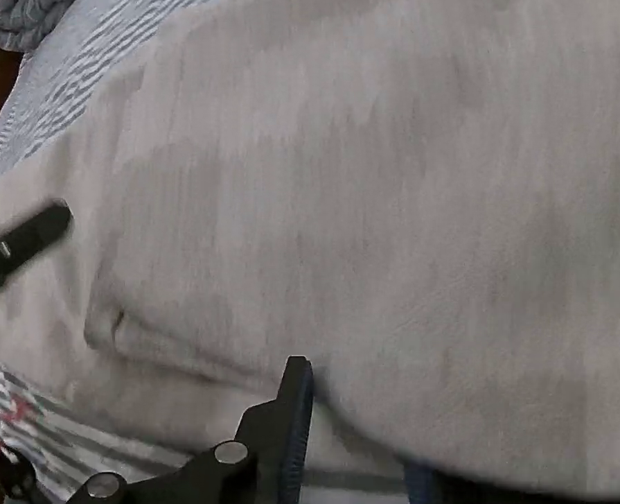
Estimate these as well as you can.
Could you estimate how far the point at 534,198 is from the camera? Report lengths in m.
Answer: 0.086 metres
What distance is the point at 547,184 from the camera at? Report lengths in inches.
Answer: 3.3 inches
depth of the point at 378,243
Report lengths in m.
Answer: 0.109 metres
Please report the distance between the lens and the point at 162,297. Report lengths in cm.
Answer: 14.7 centimetres
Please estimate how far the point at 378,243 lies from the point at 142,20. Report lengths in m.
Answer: 0.349 metres
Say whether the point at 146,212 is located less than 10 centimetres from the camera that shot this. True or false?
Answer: false
